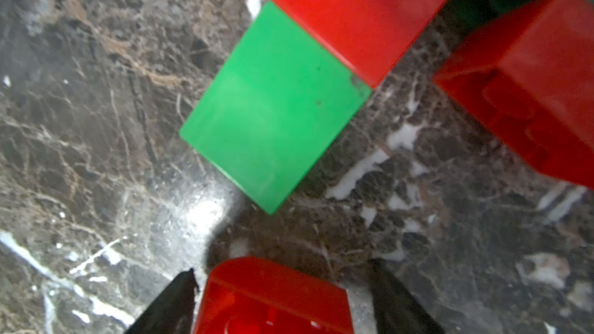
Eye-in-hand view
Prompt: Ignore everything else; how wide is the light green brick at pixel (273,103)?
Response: 0.031 m.

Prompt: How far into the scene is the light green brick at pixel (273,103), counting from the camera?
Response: 0.061 m.

